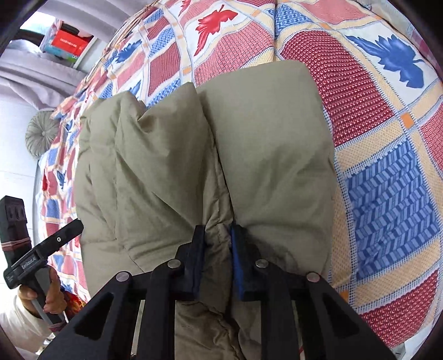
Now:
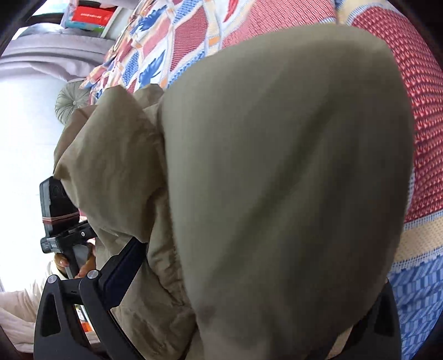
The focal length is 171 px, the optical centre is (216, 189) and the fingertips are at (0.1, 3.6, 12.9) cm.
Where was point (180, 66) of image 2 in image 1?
[158, 91]
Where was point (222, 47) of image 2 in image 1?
[195, 75]
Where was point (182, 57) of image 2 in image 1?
[158, 85]
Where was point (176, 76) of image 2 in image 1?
[155, 99]
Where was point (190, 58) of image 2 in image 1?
[166, 84]
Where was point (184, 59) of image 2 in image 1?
[161, 85]
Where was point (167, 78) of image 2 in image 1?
[145, 101]
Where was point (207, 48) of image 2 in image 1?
[182, 77]
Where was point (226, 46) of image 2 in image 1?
[198, 74]
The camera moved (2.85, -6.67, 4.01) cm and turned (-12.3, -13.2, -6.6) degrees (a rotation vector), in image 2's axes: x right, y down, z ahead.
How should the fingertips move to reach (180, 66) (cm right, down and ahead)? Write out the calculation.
In image 1: (158, 91)
Lens distortion: too large to triangulate
Depth by eye: about 20.4 cm
Right of the camera: about -5.4 cm
Down from the camera: about -18.6 cm
From the fingertips = (right, down, depth) - fingertips = (-5.4, -18.6, 20.4) - (0.1, 3.6, 12.9) = (-5.5, -22.2, 7.5) cm
Between the fingers? no
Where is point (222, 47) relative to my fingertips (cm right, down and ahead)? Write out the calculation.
In image 1: (195, 75)
Lens distortion: too large to triangulate
Depth by eye: about 14.4 cm
Right of the camera: about 0.7 cm
Down from the camera: about -16.1 cm
From the fingertips = (right, down, depth) - fingertips = (0.7, -16.1, 14.4) - (0.1, 3.6, 12.9) = (0.6, -19.7, 1.5) cm
Between the fingers? no
